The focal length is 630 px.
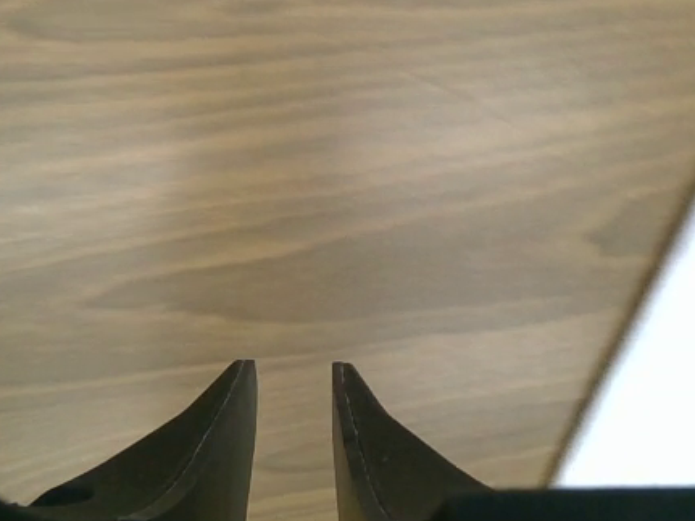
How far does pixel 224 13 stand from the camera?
0.692ft

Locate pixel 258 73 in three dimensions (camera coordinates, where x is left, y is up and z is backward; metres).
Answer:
(0.030, 0.063, -0.216)

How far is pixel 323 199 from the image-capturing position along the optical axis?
0.227m

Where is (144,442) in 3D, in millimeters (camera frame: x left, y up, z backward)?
(31, -28, -93)

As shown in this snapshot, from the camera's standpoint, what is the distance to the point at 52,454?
0.729 ft

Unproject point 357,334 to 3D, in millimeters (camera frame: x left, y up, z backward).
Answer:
(-3, -28, -238)

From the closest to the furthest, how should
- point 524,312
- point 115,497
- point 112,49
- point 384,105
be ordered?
point 115,497 → point 112,49 → point 384,105 → point 524,312

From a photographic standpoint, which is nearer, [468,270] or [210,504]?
[210,504]

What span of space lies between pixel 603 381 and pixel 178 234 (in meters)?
0.180

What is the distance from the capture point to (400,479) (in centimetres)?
7.9

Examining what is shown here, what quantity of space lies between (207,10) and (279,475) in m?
0.170

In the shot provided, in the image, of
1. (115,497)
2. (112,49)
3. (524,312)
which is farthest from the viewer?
(524,312)

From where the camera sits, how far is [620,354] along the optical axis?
0.260 meters

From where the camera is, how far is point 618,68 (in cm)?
24.1

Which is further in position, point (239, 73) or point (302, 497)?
point (302, 497)

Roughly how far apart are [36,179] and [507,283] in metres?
0.173

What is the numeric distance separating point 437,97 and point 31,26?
0.450 feet

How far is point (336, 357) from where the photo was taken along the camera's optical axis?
238 millimetres

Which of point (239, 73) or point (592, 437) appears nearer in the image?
point (239, 73)

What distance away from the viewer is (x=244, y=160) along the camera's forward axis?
0.720ft

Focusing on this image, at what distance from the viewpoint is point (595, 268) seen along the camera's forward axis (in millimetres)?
252

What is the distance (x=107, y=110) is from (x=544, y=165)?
157mm

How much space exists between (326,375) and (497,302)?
72mm
